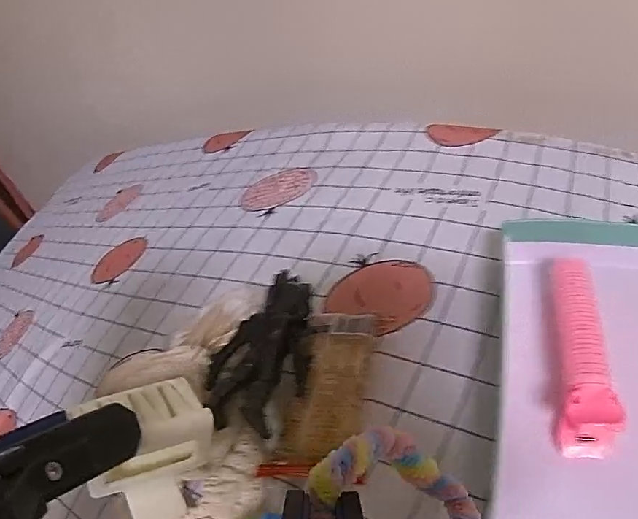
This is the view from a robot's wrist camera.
(1) How far apart are the spot at pixel (452, 241) and the spot at pixel (227, 44) in real space, point to point? Tell me briefly.
Solution: Roughly 415 mm in a straight line.
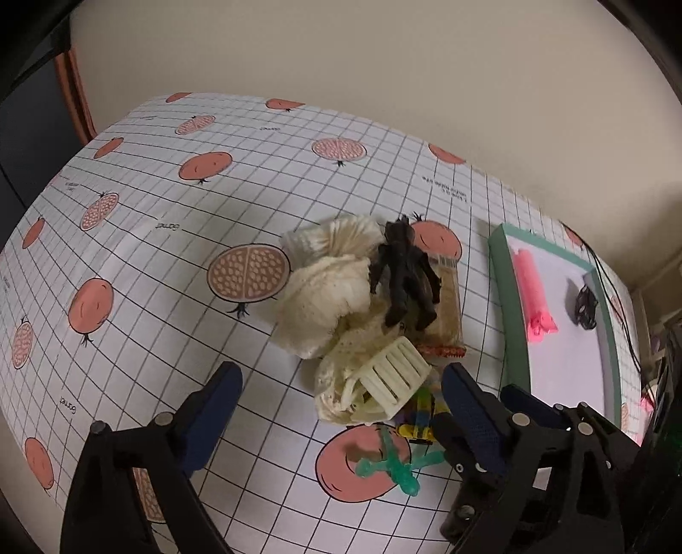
(2) How far apart are the spot at pixel (417, 85) and the spot at pixel (357, 201) in real space, point to point? Tell me briefly.
Solution: Roughly 277 mm in a straight line.
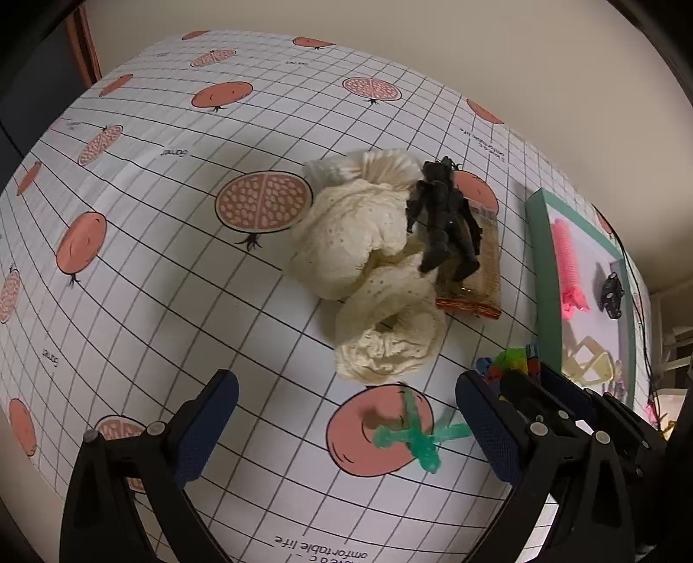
(3) How far apart are the spot at pixel (506, 322) and the spot at pixel (220, 412) in real space, point to point? Tell me briefly.
Solution: Roughly 209 mm in a straight line.
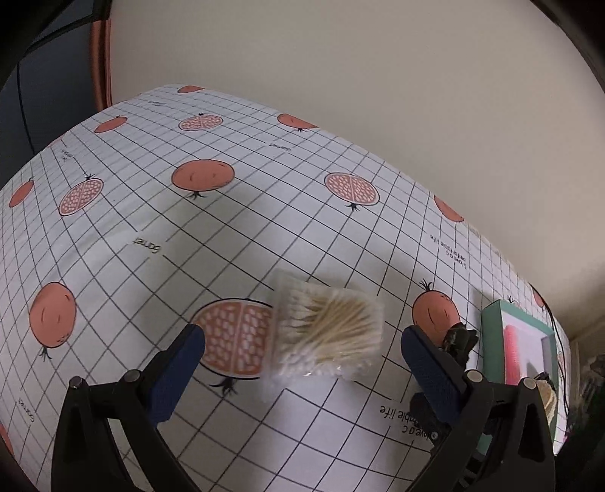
(4) How far apart are the spot at pixel (379, 296) and the spot at pixel (211, 246) in real space, point to point? Tell me briefly.
Solution: Roughly 152 mm in a straight line.
